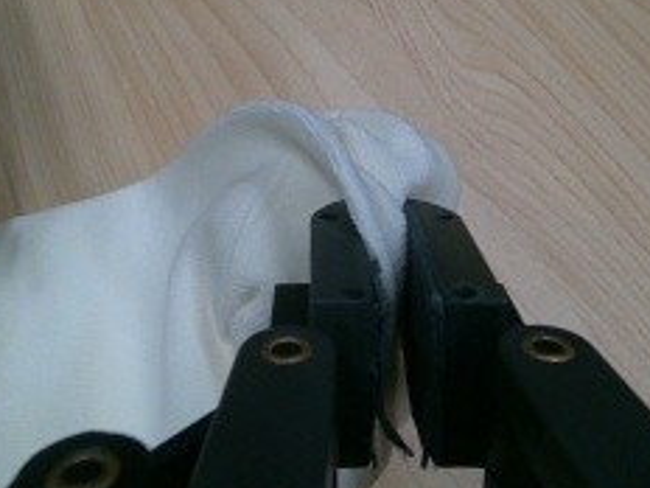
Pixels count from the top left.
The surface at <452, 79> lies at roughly 185 millimeters from the camera.
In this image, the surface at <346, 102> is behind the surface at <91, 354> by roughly 57 millimeters.
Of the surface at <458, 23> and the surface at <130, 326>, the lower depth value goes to the surface at <130, 326>.
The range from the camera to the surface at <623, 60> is 194 millimeters.
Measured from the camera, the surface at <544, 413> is 59 millimeters away.
